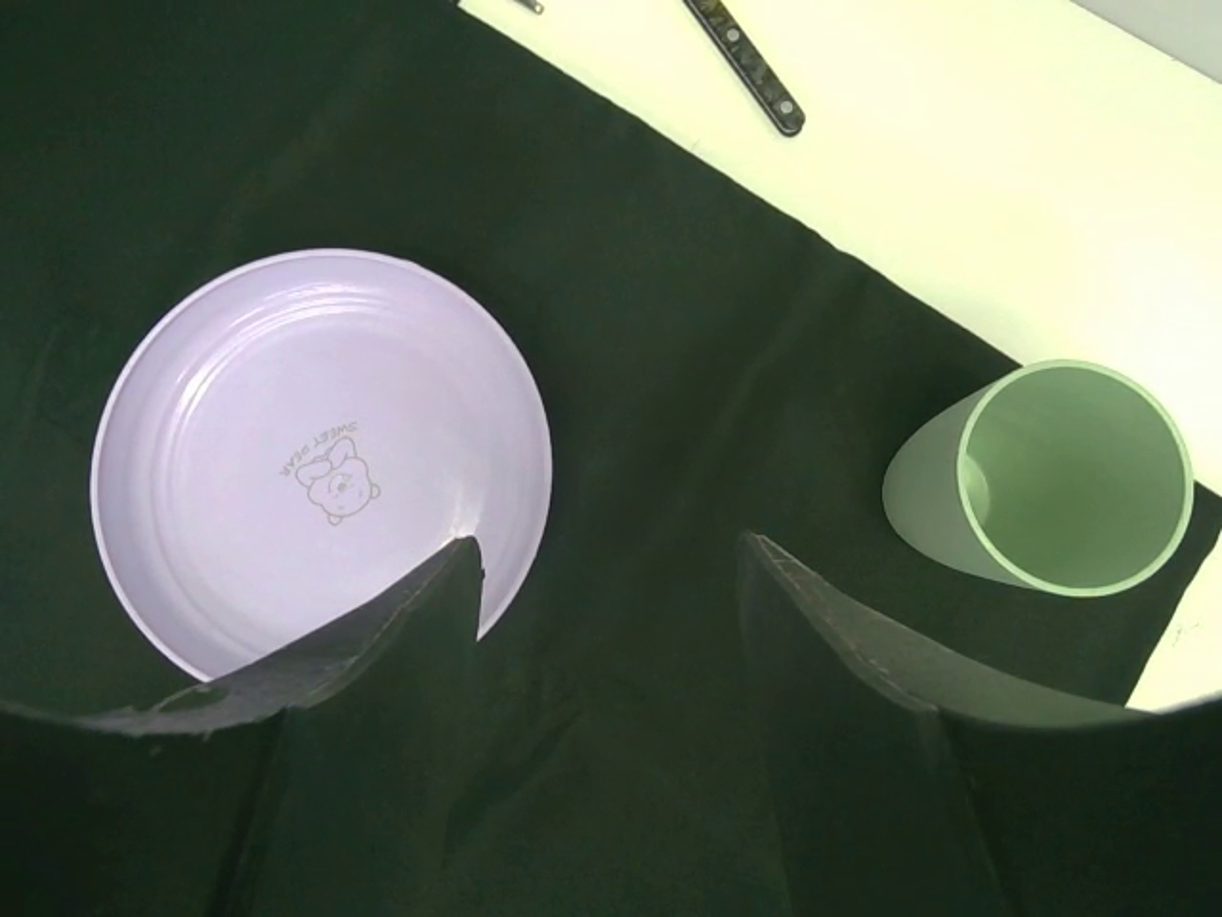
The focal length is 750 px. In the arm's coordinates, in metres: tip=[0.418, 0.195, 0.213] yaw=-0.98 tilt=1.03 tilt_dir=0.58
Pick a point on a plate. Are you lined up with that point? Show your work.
Plate: at (329, 415)
Spot straight below the gripper: (606, 569)
Gap right in the picture ~ -0.127 m
Gap up in the picture ~ 0.071 m
Picture right, in the arm's axes = (cos(yaw), sin(yaw)) = (cos(-0.98), sin(-0.98)) = (0.557, -0.830)
Picture up, in the arm's axes = (-sin(yaw), cos(yaw)) = (0.830, 0.557)
Move = gap right * picture right + gap up * picture up = -0.127 * (0.557, -0.830) + 0.071 * (0.830, 0.557) = (-0.012, 0.145) m
Target = tip + move = (0.418, 0.195) + (-0.012, 0.145) = (0.406, 0.340) m
Length of the move = sqrt((-0.012)**2 + 0.145**2) = 0.145 m
Lined up (within 0.02 m)? 0.145 >= 0.02, so no
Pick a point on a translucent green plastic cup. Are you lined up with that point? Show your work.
Translucent green plastic cup: at (1051, 482)
Spot straight below the gripper: (606, 569)
Gap right in the picture ~ 0.184 m
Gap up in the picture ~ 0.033 m
Picture right, in the arm's axes = (cos(yaw), sin(yaw)) = (cos(-0.98), sin(-0.98)) = (0.557, -0.830)
Picture up, in the arm's axes = (-sin(yaw), cos(yaw)) = (0.830, 0.557)
Move = gap right * picture right + gap up * picture up = 0.184 * (0.557, -0.830) + 0.033 * (0.830, 0.557) = (0.130, -0.134) m
Target = tip + move = (0.418, 0.195) + (0.130, -0.134) = (0.548, 0.061) m
Length of the move = sqrt(0.130**2 + (-0.134)**2) = 0.187 m
Lined up (within 0.02 m)? 0.187 >= 0.02, so no
